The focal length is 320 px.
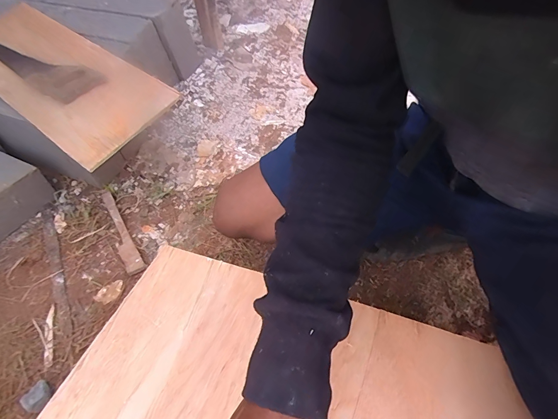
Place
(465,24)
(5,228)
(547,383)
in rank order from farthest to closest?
(5,228)
(547,383)
(465,24)

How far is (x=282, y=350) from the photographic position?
0.652ft

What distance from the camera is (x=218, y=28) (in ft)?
3.539

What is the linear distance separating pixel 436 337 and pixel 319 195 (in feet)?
0.840

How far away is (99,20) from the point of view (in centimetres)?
82.8

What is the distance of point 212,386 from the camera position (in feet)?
1.102

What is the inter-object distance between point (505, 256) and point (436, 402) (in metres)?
0.182

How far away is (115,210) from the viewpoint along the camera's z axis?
76.1 cm

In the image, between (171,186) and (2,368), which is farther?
(171,186)

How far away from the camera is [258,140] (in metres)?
0.868

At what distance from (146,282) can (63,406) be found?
147 millimetres

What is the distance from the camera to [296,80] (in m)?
1.046

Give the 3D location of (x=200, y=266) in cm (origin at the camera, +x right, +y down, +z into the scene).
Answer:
(-10.6, 7.6, 43.6)

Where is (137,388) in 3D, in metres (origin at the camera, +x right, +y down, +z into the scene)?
(-0.146, 0.184, 0.333)

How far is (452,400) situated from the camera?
0.337 metres

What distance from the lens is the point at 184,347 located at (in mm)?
363

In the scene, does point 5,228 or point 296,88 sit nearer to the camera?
point 5,228

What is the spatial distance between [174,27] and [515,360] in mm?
1028

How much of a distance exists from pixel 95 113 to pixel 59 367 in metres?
0.479

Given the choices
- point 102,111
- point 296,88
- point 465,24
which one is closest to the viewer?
point 465,24

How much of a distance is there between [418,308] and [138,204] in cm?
65.8

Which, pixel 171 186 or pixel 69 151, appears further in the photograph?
pixel 171 186

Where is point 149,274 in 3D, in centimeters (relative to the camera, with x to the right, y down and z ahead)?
(-17.0, 8.6, 42.5)
